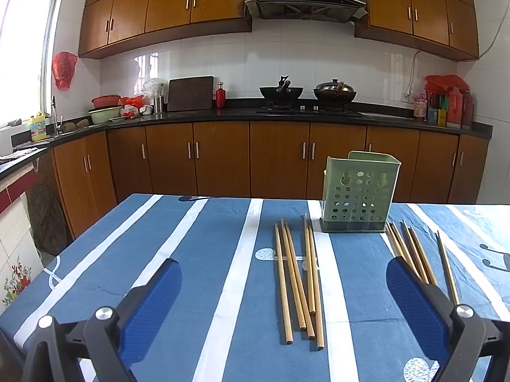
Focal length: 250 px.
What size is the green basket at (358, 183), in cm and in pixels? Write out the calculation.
True size ≈ 15.8 cm
Opposite edges: (357, 232), (364, 151)
Size in pixels = √((364 − 357)² + (232 − 151)²) = 81 px
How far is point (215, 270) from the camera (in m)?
0.344
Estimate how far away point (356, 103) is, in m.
2.013
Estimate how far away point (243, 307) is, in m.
0.280
